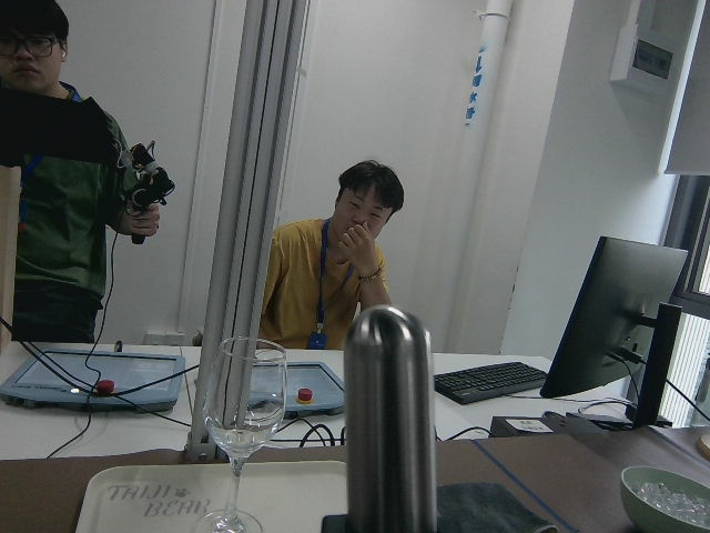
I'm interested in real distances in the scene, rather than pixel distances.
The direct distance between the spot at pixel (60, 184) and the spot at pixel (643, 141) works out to 251 centimetres.
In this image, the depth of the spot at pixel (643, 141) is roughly 252 centimetres.
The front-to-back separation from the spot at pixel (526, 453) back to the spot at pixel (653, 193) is 181 centimetres.
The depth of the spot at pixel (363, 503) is 13 centimetres.
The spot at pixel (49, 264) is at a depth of 140 centimetres.
